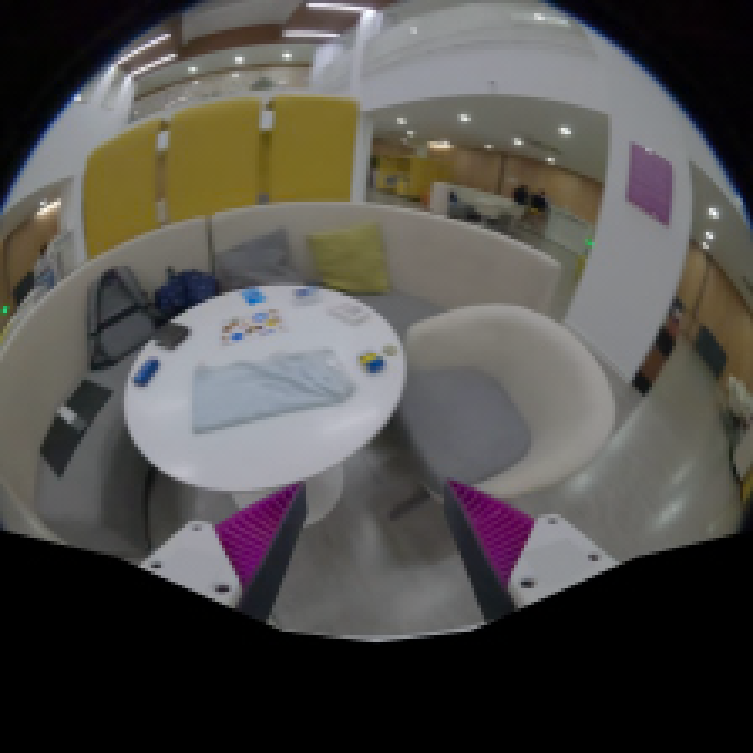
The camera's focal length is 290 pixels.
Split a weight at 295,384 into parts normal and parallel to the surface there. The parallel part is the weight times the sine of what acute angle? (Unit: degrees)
6 degrees.
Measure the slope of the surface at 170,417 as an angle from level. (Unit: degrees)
0 degrees.
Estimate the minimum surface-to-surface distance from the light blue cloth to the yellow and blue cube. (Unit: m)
0.053 metres.
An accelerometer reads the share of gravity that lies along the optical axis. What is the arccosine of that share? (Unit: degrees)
48 degrees.
